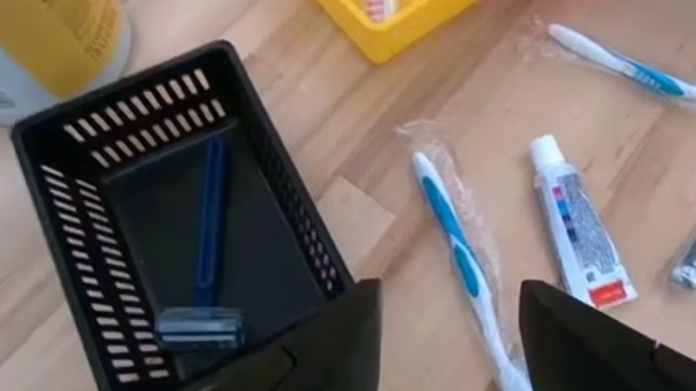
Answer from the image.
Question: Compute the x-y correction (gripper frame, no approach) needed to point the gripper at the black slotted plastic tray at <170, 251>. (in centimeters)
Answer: 14 centimeters to the left, 6 centimeters down

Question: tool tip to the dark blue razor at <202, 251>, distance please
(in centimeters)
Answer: 21 centimeters

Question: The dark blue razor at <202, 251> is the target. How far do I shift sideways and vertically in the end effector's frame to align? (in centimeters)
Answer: 12 centimeters to the left, 6 centimeters down

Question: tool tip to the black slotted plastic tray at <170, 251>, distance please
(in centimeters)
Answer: 22 centimeters

